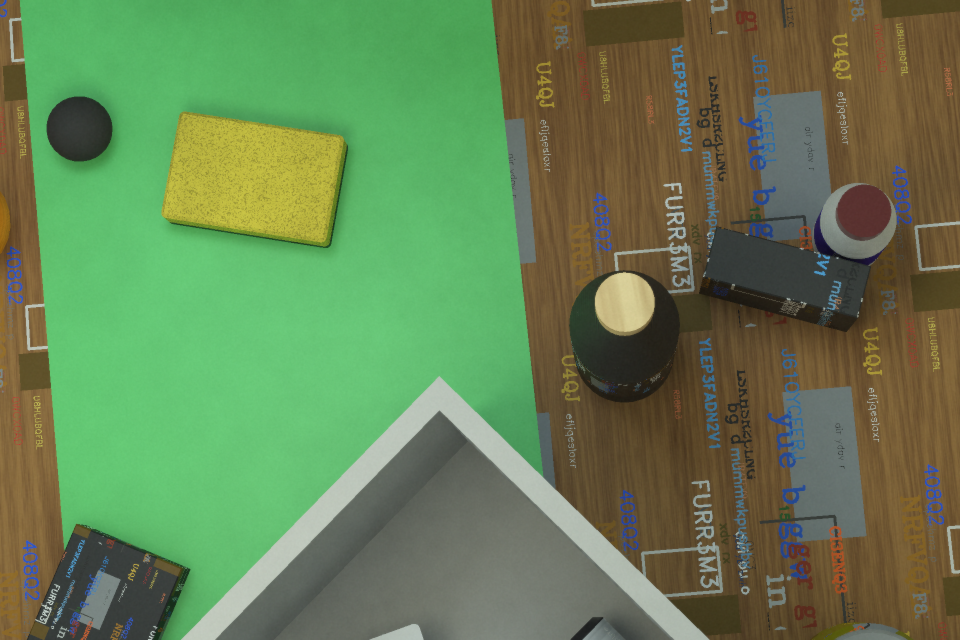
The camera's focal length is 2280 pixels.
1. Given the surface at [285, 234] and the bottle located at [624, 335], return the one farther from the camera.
The surface at [285, 234].
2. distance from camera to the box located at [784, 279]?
1.30 m.
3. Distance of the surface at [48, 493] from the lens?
1.38 m.
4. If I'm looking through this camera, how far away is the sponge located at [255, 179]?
1.37 m.
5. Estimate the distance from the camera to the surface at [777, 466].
1.36 m.
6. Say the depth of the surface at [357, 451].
1.37 m.
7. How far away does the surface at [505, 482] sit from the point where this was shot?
1.36 m.
